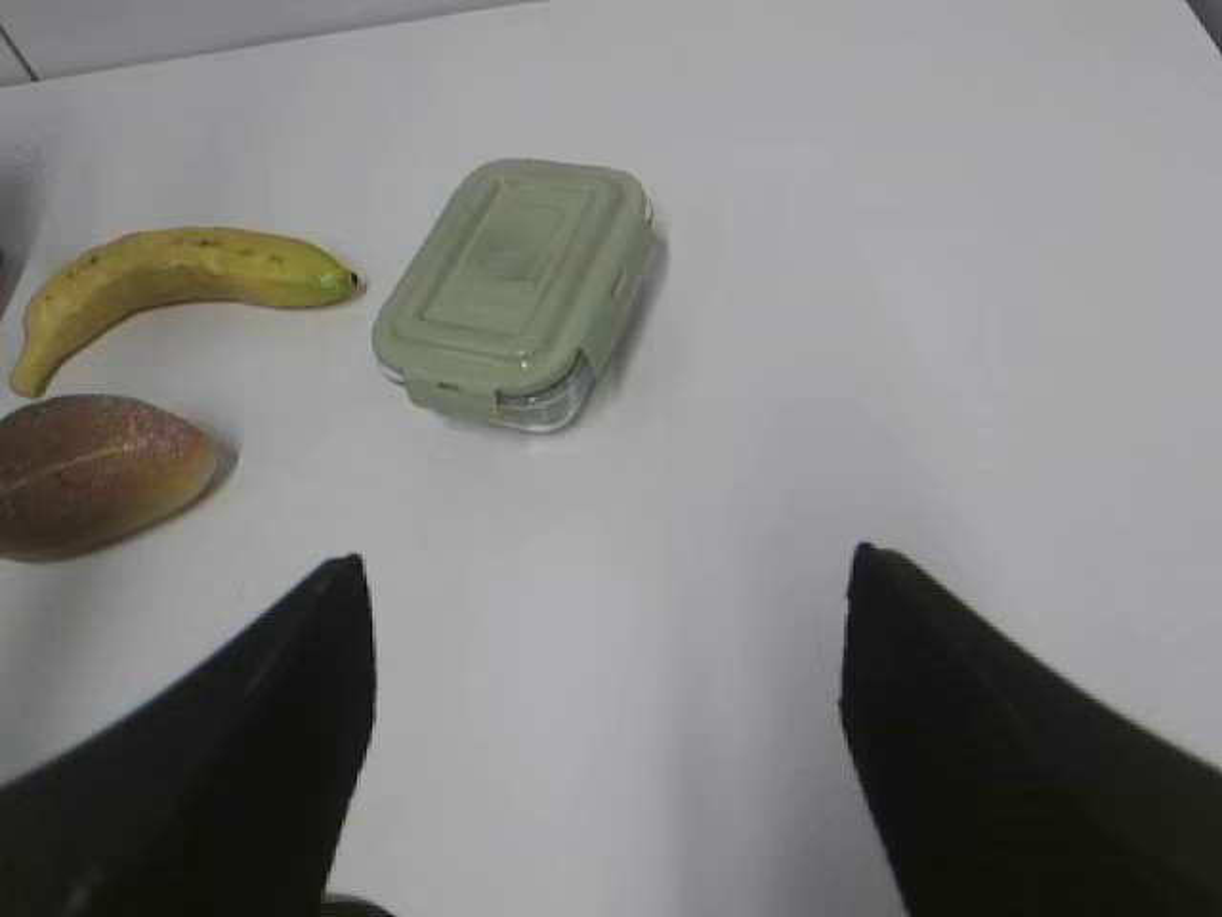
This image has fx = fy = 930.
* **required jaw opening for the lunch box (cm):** 10.6
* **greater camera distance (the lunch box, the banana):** banana
